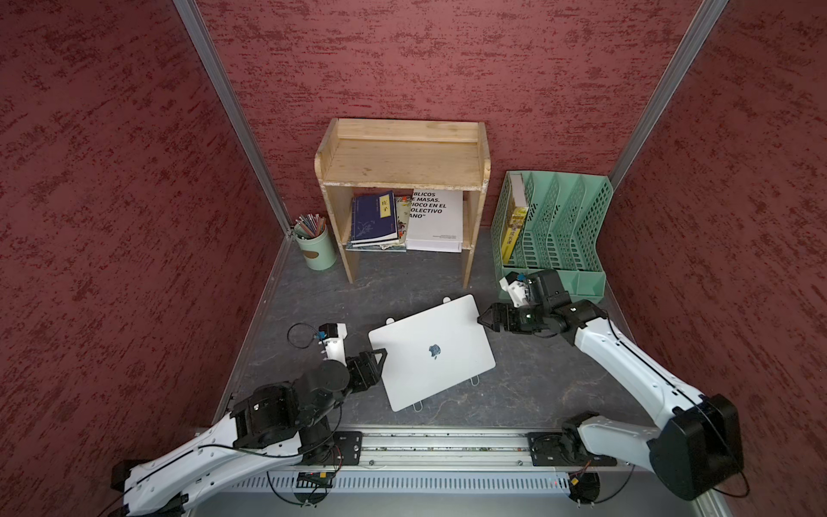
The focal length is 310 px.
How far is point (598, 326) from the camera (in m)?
0.552
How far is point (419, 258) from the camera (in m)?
1.139
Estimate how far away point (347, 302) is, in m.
1.019
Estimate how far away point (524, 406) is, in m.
0.823
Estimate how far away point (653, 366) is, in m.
0.473
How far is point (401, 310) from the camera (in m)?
1.004
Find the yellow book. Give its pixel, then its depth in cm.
(508, 251), 106.5 cm
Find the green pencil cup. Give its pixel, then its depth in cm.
(322, 257), 106.7 cm
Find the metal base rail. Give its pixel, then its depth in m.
(345, 460), 0.735 m
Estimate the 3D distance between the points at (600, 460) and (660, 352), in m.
0.361
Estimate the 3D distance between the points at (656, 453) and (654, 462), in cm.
1.9
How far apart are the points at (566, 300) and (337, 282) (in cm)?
73.1
